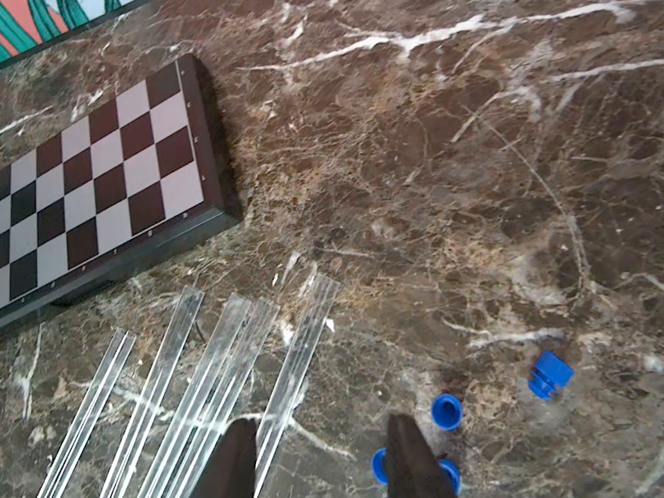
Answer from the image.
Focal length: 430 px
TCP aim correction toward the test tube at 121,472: 5.4 inches to the left, 8.2 inches down.
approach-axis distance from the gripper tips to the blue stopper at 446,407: 3.8 inches.
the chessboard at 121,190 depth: 13.4 inches.
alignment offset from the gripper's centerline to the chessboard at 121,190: 6.1 inches to the left, 2.5 inches down.
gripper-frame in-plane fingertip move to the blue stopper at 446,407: 2.7 inches to the right, 4.4 inches down.
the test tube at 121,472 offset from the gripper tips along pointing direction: 4.9 inches.
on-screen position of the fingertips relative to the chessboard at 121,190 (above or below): Below.
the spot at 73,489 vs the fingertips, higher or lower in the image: Lower.
